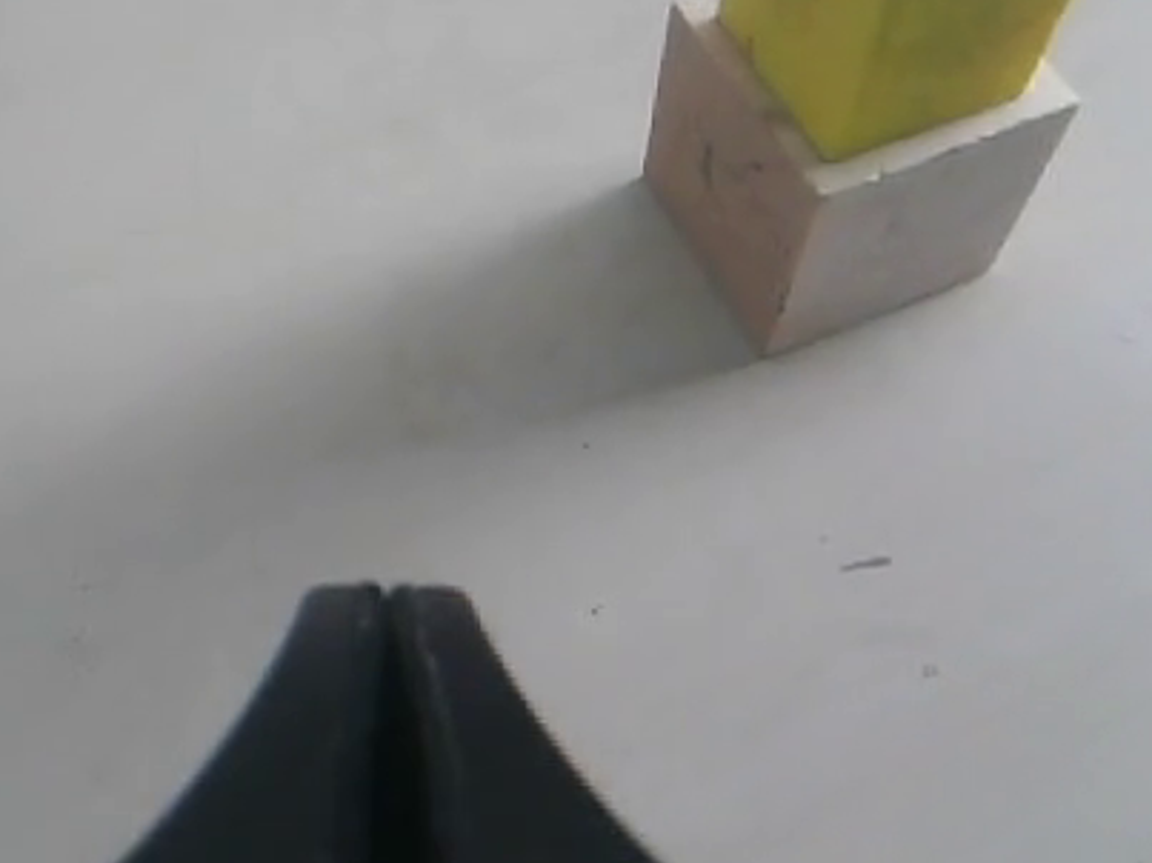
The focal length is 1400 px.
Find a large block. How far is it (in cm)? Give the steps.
Position in the image: (818, 250)
Edge pixels: (647, 154), (1010, 231)
Size in the image = √((1010 − 647)² + (231 − 154)²) = 371 px
True size ≈ 10.9 cm
Distance = focal length × true size / size in the image = 1400 × 10.9 / 371 = 41.1 cm
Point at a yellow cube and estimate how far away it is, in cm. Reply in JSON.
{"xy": [876, 50], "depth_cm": 33.7}
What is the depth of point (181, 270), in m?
0.46
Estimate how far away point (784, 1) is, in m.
0.36
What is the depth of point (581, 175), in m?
0.47
